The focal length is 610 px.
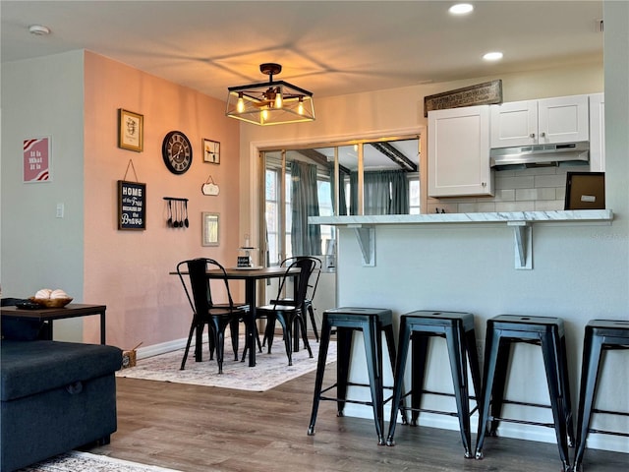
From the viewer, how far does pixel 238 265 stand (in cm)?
579

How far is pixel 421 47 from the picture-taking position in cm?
509

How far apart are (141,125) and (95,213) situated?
1.00 metres

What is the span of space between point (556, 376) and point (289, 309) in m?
2.97

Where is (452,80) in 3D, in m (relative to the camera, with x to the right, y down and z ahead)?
(1.37, -1.54, 6.08)

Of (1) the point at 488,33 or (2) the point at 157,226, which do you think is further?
(2) the point at 157,226

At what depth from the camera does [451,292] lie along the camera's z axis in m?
3.43

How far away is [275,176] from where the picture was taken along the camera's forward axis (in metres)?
7.17

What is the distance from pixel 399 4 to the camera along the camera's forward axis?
13.7 feet

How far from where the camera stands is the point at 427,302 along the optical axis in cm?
349

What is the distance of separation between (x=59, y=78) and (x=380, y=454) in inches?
163

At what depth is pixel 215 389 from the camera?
4340 mm

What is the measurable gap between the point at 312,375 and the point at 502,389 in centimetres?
190

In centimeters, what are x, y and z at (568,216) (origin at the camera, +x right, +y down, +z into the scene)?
(120, -9, 290)

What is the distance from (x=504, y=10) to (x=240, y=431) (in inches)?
130

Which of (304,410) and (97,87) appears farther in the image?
(97,87)

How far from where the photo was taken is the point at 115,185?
17.8 ft

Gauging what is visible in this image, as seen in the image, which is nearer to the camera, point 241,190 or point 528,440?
point 528,440

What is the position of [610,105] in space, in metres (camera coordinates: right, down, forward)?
(1.46, -0.64, 3.02)

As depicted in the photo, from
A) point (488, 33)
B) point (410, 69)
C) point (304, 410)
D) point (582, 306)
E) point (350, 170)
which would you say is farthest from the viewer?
point (350, 170)

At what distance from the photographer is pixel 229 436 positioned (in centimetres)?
328

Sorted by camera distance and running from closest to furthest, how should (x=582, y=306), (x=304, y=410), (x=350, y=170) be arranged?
(x=582, y=306) < (x=304, y=410) < (x=350, y=170)

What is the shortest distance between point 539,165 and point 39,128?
4.51 m
